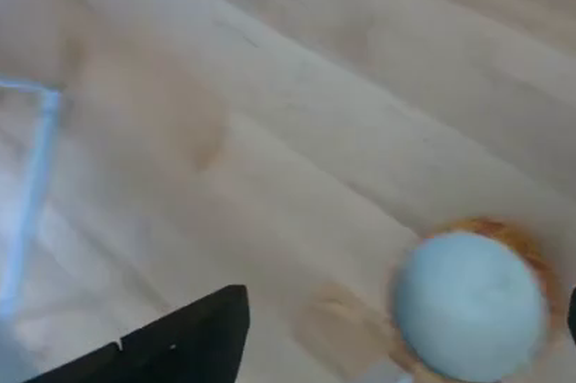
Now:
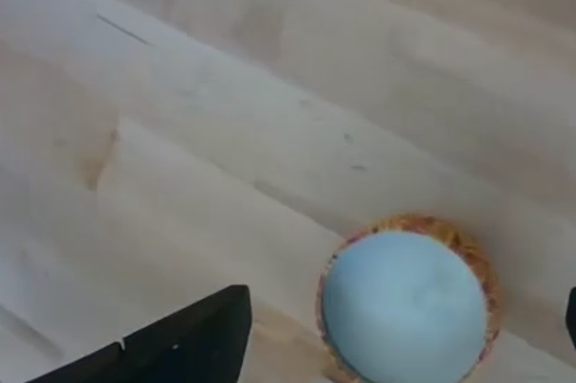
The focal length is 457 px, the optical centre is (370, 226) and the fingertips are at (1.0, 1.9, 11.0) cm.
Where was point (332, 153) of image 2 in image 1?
[412, 155]
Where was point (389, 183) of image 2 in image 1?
[464, 186]
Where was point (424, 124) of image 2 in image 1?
[501, 132]
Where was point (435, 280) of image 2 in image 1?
[499, 282]
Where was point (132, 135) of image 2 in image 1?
[240, 129]
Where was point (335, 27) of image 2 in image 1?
[424, 38]
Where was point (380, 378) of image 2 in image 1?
[439, 364]
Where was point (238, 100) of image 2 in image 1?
[333, 102]
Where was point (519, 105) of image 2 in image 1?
out of view
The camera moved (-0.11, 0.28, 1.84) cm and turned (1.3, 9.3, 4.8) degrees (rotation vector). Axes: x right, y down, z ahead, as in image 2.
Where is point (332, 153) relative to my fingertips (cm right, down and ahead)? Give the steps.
Match in image 1: (412, 155)
Lens distortion: small
Corrected for the turn = (412, 155) rotated by (-1.3, -9.3, -4.8) degrees = (332, 165)
Parallax in y = 165 - 153 = 12 px
Pixels from centre = 165 - 226 = -61 px
Depth = (focal length * move down - pixels from centre * move ahead) / parallax = (457 * 0.28 - (-61) * 1.84) / 12 = (127.96 - (-112.24)) / 12 = 240.2 / 12 = 20.0 cm
Right of the camera = (x - centre x) * depth / focal length = (332 - 370) * 20.0 / 457 = -1.7 cm
Down from the camera = (y - centre y) * depth / focal length = (153 - 226) * 20.0 / 457 = -3.2 cm
Offset = (right, down, depth) - fingertips = (-1.7, -3.2, 20.0) - (1.0, 1.9, 11.0) = (-2.7, -5.1, 9.0) cm
Between the fingers? no
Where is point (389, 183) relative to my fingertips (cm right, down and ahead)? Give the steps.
Match in image 1: (464, 186)
Lens distortion: small
Corrected for the turn = (464, 186) rotated by (-1.3, -9.3, -4.8) degrees = (385, 193)
Parallax in y = 193 - 183 = 10 px
Pixels from centre = 193 - 226 = -33 px
Depth = (focal length * move down - pixels from centre * move ahead) / parallax = (457 * 0.28 - (-33) * 1.84) / 10 = (127.96 - (-60.72)) / 10 = 188.68 / 10 = 18.9 cm
Right of the camera = (x - centre x) * depth / focal length = (389 - 370) * 18.9 / 457 = 0.8 cm
Down from the camera = (y - centre y) * depth / focal length = (183 - 226) * 18.9 / 457 = -1.8 cm
Offset = (right, down, depth) - fingertips = (0.8, -1.8, 18.9) - (1.0, 1.9, 11.0) = (-0.2, -3.7, 7.9) cm
Between the fingers? no
